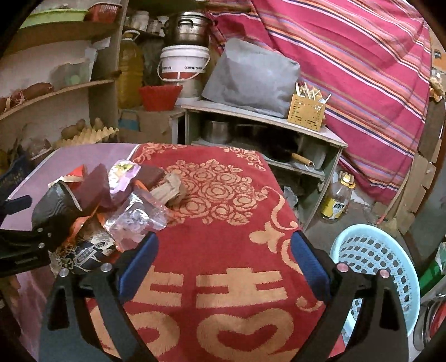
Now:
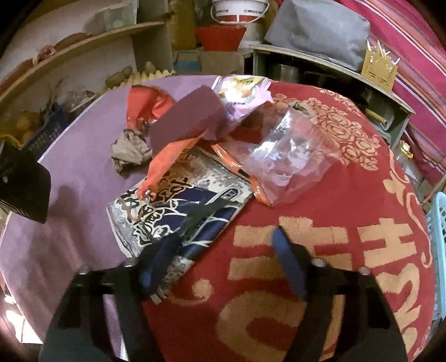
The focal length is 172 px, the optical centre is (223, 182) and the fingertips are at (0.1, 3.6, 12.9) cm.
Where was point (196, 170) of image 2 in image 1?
[89, 230]
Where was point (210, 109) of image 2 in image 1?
[101, 188]
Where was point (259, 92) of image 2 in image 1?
[123, 180]
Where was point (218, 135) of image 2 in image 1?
[111, 205]
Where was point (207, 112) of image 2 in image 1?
[98, 190]
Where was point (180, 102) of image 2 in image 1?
[87, 179]
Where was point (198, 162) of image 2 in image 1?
[92, 225]
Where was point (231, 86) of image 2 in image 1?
[113, 172]
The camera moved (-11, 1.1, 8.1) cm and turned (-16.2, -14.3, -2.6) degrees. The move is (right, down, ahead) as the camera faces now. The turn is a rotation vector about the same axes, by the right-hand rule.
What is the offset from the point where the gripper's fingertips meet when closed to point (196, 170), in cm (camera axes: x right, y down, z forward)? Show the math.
Match in image 1: (89, 230)
Lens distortion: too large to triangulate
Estimated depth ~ 13.9 cm
Right of the camera = (x - centre x) * depth / focal length = (196 - 223) * 13.9 / 172 = -2.2 cm
Down from the camera = (y - centre y) * depth / focal length = (170 - 182) * 13.9 / 172 = -1.0 cm
From the fingertips = (right, down, depth) - fingertips = (-2.2, -1.0, 13.9) - (0.1, 3.6, 12.9) = (-2.3, -4.6, 1.0) cm
If I closed now, would that point be between the fingertips? no
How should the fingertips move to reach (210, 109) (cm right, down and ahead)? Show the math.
Match in image 1: (101, 188)
Lens distortion: too large to triangulate
Estimated depth ~ 13.6 cm
Right of the camera ~ -1.1 cm
Down from the camera ~ -6.2 cm
From the fingertips = (right, down, depth) - fingertips = (-1.1, -6.2, 13.6) - (0.1, 3.6, 12.9) = (-1.2, -9.8, 0.7) cm
If I closed now, would that point be between the fingertips? no
